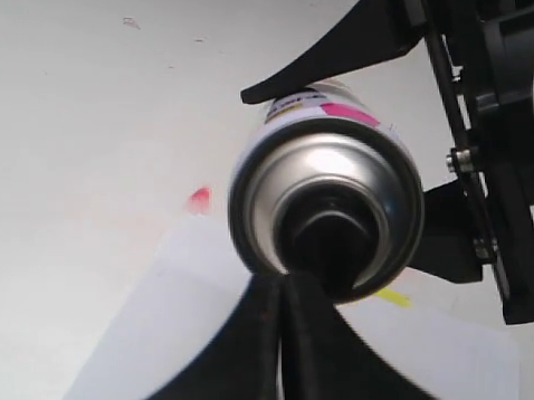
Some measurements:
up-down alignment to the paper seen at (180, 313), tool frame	107 mm down
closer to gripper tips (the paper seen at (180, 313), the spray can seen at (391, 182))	The spray can
